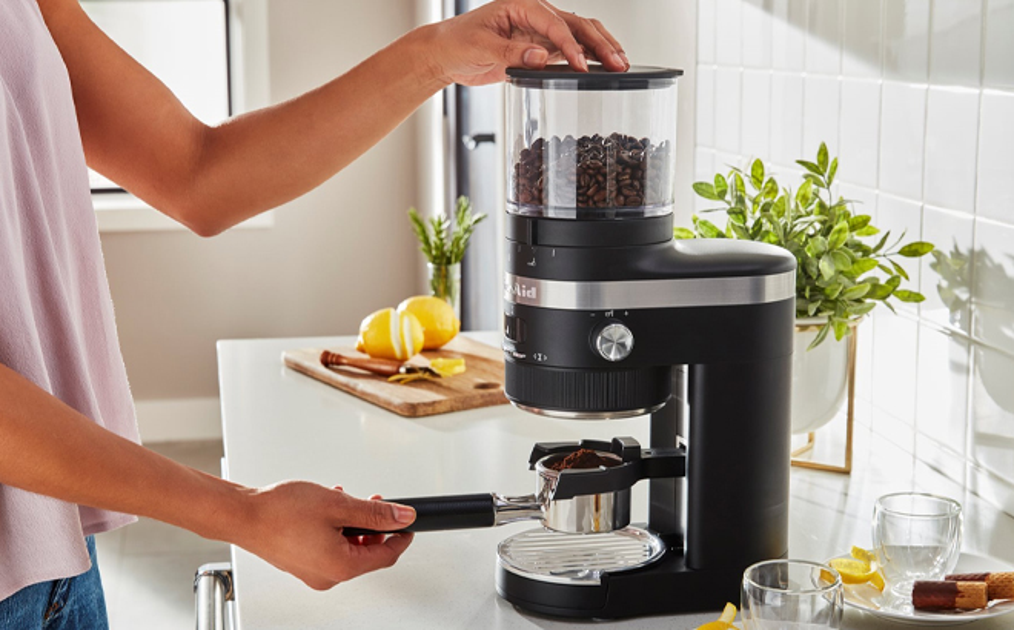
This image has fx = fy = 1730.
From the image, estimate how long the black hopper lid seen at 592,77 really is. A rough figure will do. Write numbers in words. twelve centimetres
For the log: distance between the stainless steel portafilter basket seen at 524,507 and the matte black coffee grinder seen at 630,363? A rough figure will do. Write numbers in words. thirteen centimetres
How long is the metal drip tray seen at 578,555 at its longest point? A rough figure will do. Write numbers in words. twelve centimetres
